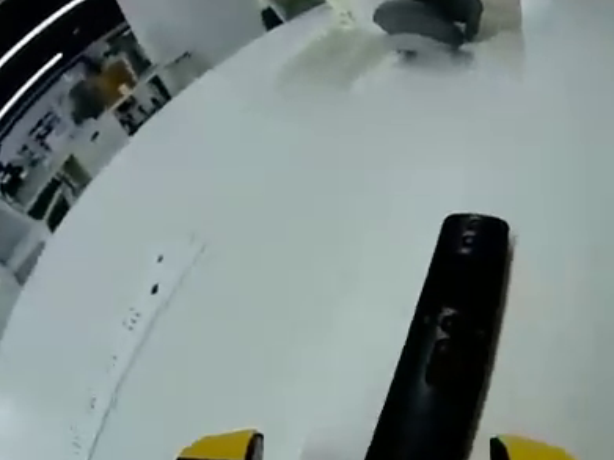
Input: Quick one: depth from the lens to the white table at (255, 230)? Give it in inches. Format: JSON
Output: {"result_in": 10.1}
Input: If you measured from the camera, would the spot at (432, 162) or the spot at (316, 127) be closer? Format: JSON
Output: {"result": "spot at (432, 162)"}
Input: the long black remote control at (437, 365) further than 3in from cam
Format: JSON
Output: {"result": true}
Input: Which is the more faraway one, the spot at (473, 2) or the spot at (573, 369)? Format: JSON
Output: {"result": "spot at (473, 2)"}
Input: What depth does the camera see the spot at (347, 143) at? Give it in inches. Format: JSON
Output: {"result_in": 11.2}
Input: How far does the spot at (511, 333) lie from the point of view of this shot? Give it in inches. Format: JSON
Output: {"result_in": 5.1}
